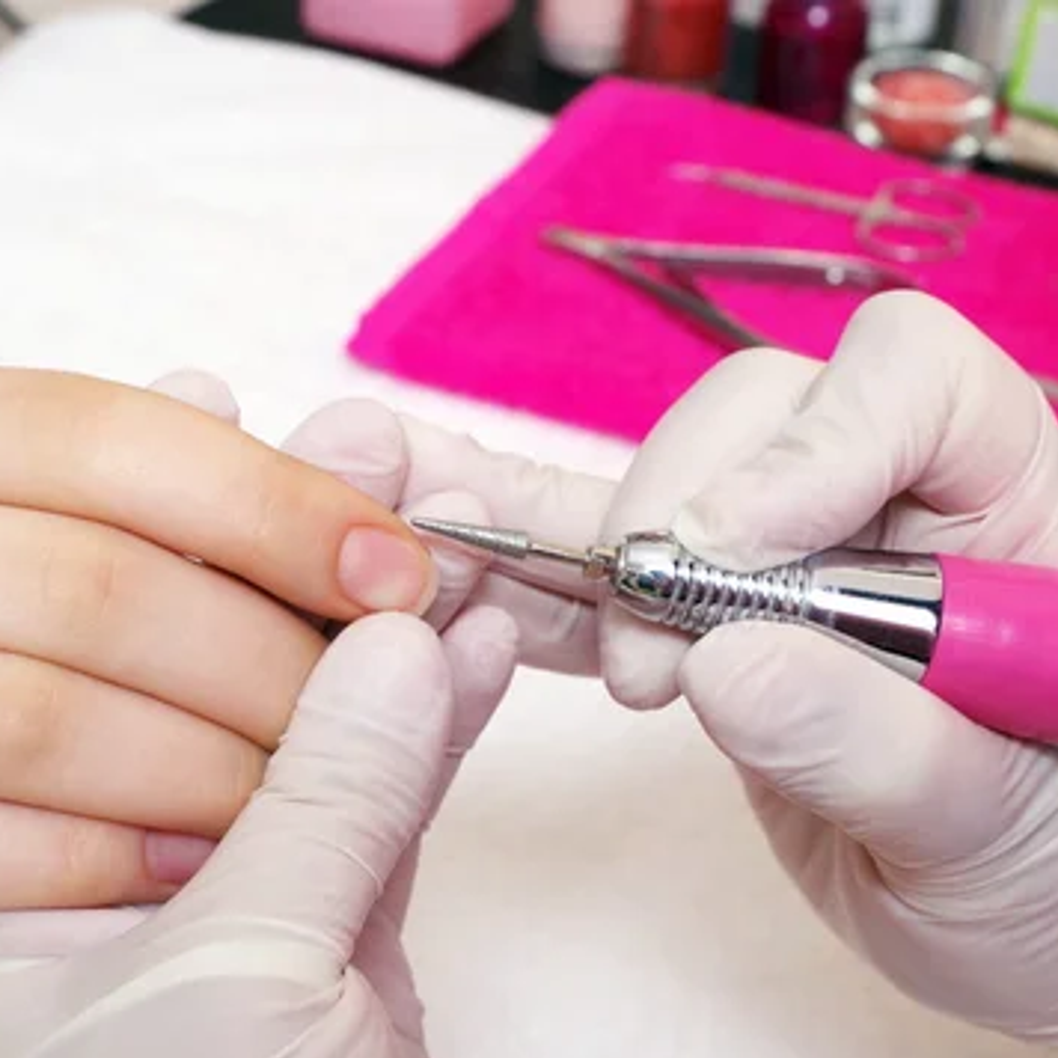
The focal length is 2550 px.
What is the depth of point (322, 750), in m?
0.319
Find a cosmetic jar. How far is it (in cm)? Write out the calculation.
Pixel: (922, 105)
Edges: (848, 93), (994, 114)
Size in pixels = √((994 − 848)² + (114 − 93)²) = 148 px
Real size ≈ 3.1 cm
Depth = focal length × real size / size in pixels = 2550 × 3.1 / 148 = 53.4 cm
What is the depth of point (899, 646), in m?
0.309
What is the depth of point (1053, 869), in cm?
32.3
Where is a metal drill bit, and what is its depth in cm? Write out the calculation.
Pixel: (521, 545)
Edges: (408, 521), (616, 566)
Size in pixels = √((616 − 408)² + (566 − 521)²) = 213 px
Real size ≈ 2.6 cm
Depth = focal length × real size / size in pixels = 2550 × 2.6 / 213 = 31.1 cm
